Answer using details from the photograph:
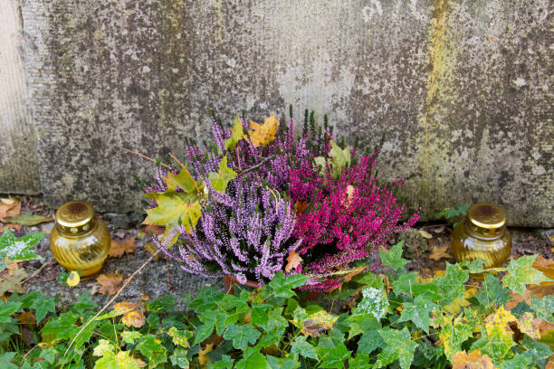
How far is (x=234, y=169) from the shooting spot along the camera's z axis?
7.36ft

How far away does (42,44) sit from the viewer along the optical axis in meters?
2.52

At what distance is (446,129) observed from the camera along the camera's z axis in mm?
2666

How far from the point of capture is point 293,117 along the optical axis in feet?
8.77

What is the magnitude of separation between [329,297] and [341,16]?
134 centimetres

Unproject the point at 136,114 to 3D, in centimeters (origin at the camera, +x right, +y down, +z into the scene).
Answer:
(-74, -37, 264)

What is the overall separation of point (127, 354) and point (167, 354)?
30cm

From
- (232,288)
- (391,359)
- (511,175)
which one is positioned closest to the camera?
(391,359)

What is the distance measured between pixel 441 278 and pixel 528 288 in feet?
1.95

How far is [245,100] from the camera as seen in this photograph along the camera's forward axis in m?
2.63

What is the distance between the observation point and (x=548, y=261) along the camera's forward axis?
2480 millimetres

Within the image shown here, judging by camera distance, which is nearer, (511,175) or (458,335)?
(458,335)

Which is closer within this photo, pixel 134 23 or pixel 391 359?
pixel 391 359

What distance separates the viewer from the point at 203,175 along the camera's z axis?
6.79ft

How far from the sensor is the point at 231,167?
7.18 ft

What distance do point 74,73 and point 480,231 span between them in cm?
216

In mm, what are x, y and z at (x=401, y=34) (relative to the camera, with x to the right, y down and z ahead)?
(615, -740, 2484)

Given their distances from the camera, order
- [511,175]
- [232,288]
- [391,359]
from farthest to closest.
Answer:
[511,175] > [232,288] > [391,359]

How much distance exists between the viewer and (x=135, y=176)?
236cm

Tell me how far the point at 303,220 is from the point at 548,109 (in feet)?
4.94

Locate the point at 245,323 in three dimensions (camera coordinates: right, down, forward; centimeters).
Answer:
(-12, 55, 199)

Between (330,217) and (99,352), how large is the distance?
3.35 feet

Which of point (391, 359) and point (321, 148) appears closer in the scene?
point (391, 359)
